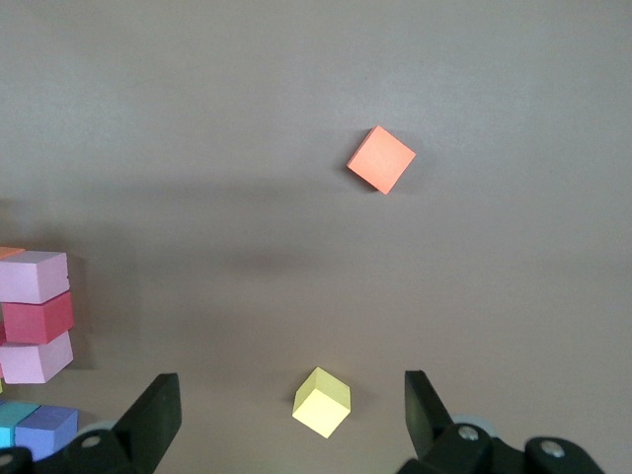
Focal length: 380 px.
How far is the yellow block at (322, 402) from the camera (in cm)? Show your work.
Actual size ≈ 7.8 cm
Opposite edges: (307, 426), (337, 380)
Size in pixels = √((337 - 307)² + (426 - 380)²) = 55 px
Depth = focal length × actual size / size in pixels = 380 × 7.8 / 55 = 53.9 cm
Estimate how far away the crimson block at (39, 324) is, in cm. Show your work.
Actual size ≈ 5.7 cm
Opposite edges: (36, 305), (43, 343)
Size in pixels = √((43 - 36)² + (343 - 305)²) = 39 px
Depth = focal length × actual size / size in pixels = 380 × 5.7 / 39 = 55.5 cm
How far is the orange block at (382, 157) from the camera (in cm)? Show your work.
Actual size ≈ 6.2 cm
Opposite edges: (366, 179), (396, 138)
Size in pixels = √((396 - 366)² + (179 - 138)²) = 51 px
Depth = focal length × actual size / size in pixels = 380 × 6.2 / 51 = 46.2 cm
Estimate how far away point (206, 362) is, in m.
0.61
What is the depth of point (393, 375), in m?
0.60
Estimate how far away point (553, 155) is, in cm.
51.4
